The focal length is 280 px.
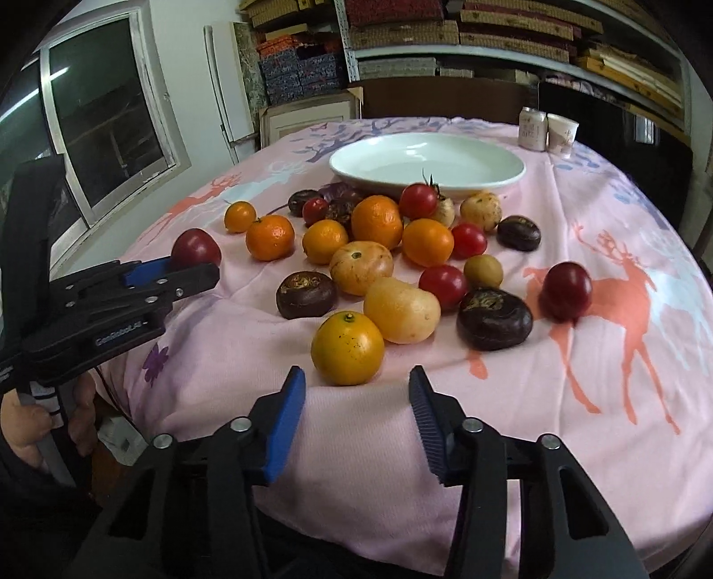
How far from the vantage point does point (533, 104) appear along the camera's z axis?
2.604ft

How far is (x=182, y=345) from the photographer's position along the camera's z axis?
6.15 inches

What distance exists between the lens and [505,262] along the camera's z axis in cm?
19.7

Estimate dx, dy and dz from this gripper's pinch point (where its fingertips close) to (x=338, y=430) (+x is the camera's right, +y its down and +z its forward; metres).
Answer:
(-0.010, 0.020, -0.016)

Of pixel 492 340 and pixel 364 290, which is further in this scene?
pixel 364 290

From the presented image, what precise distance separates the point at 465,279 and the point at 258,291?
15.7 cm

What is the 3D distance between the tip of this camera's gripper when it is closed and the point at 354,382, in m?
0.004

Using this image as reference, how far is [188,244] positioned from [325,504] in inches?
7.00

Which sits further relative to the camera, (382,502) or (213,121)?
(213,121)

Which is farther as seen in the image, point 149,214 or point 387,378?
point 149,214

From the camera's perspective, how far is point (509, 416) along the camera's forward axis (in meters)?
0.11

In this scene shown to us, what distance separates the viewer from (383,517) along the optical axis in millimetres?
84

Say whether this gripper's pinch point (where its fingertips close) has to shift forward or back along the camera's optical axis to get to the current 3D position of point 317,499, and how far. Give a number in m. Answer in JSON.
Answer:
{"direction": "back", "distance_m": 0.036}

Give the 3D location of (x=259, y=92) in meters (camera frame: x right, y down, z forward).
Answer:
(-0.623, -1.324, 1.263)

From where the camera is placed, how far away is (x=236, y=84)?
1095mm

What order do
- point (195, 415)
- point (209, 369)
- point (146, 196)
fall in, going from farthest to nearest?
point (146, 196) → point (209, 369) → point (195, 415)

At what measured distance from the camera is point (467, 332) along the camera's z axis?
15.1cm

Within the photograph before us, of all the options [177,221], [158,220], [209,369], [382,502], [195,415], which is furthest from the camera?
[158,220]

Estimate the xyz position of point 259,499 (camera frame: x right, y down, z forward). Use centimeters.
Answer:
(-4.8, 9.5, 10.2)

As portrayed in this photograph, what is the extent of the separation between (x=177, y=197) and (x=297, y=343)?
1391 millimetres

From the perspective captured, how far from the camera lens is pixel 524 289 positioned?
0.17m

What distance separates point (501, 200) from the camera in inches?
10.68

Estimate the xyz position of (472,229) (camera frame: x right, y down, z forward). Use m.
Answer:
(0.089, -0.058, 0.196)

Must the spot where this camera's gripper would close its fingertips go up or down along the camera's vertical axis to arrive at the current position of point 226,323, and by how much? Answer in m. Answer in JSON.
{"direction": "up", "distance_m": 0.024}

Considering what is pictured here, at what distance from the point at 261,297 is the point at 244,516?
180 millimetres

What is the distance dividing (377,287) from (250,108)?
1.76 metres

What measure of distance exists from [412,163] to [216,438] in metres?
0.40
